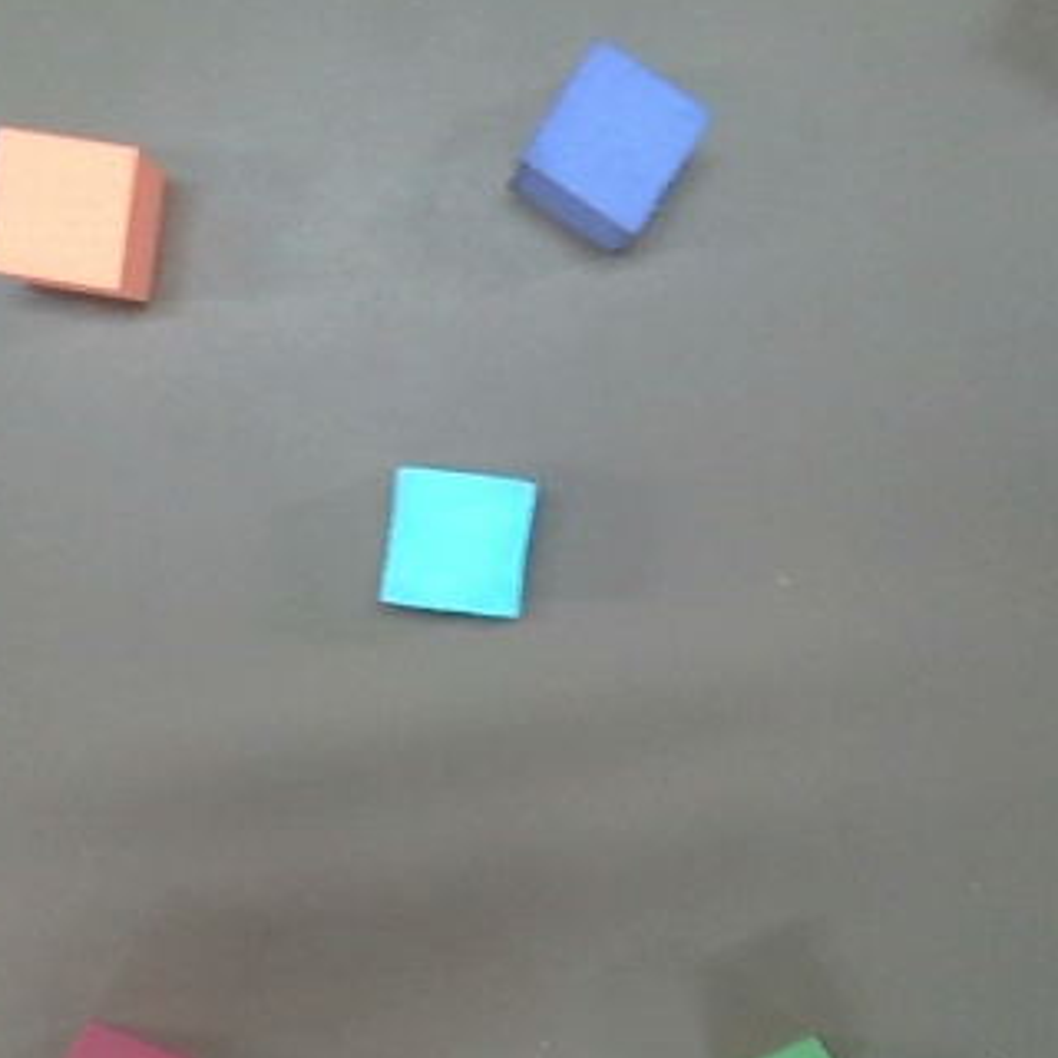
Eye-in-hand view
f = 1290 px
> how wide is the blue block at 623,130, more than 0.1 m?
No.
